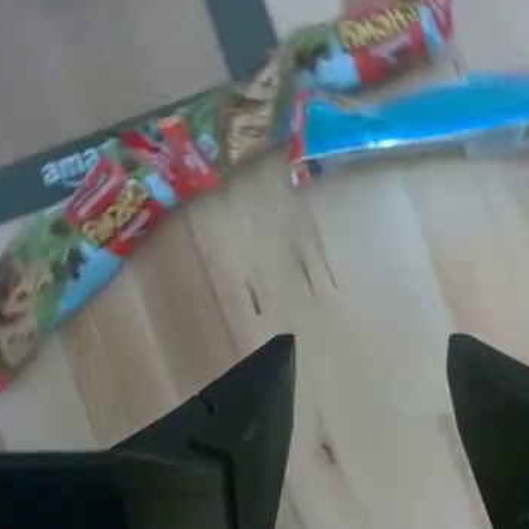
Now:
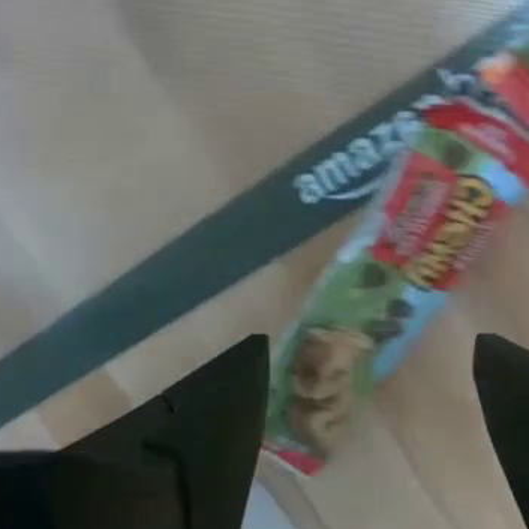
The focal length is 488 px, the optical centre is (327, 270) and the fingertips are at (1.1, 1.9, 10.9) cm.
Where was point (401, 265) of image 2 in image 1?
[82, 225]
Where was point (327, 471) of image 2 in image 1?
[15, 391]
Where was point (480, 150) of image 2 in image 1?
[148, 165]
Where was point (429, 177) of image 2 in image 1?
[110, 172]
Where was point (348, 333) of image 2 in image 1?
[36, 267]
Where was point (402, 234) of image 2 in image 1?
[86, 203]
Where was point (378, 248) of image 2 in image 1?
[68, 209]
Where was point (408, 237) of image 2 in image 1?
[89, 205]
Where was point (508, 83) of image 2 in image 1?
[173, 131]
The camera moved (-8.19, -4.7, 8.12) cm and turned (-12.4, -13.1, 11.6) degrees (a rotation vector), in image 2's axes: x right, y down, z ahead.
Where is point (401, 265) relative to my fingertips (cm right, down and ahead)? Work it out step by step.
Match in image 1: (82, 225)
Lens distortion: small
With the camera's turn undone = (82, 225) rotated by (12.4, 13.1, -11.6) degrees = (190, 161)
Disparity in x = 190 − 401 = -211 px
Pixels from centre = 190 − 327 = -137 px
Depth = (focal length × move right − pixels from centre × move ahead) / disparity = (488 × (-8.19) − (-137) × 8.12) / (-211) = (-3996.72 − (-1112.44)) / (-211) = -2884.28 / (-211) = 13.7 cm
Right of the camera = (x − centre x) × depth / focal length = (401 − 327) × 13.7 / 488 = 2.1 cm
Down from the camera = (y − centre y) × depth / focal length = (265 − 270) × 13.7 / 488 = -0.1 cm
Offset = (right, down, depth) − fingertips = (2.1, -0.1, 13.7) − (1.1, 1.9, 10.9) = (1.0, -2.0, 2.8) cm
Between the fingers? no
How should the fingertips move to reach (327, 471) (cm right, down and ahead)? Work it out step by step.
Match in image 1: (15, 391)
Lens distortion: small
With the camera's turn undone = (15, 391) rotated by (12.4, 13.1, -11.6) degrees = (178, 318)
Disparity in y = 318 − 471 = -153 px
Pixels from centre = 318 − 270 = 48 px
Depth = (focal length × move down − pixels from centre × move ahead) / disparity = (488 × (-4.7) − 48 × 8.12) / (-153) = (-2293.6 − 389.76) / (-153) = -2683.36 / (-153) = 17.5 cm
Right of the camera = (x − centre x) × depth / focal length = (327 − 327) × 17.5 / 488 = 0.0 cm
Down from the camera = (y − centre y) × depth / focal length = (471 − 270) × 17.5 / 488 = 7.2 cm
Offset = (right, down, depth) − fingertips = (0.0, 7.2, 17.5) − (1.1, 1.9, 10.9) = (-1.1, 5.3, 6.6) cm
Between the fingers? no
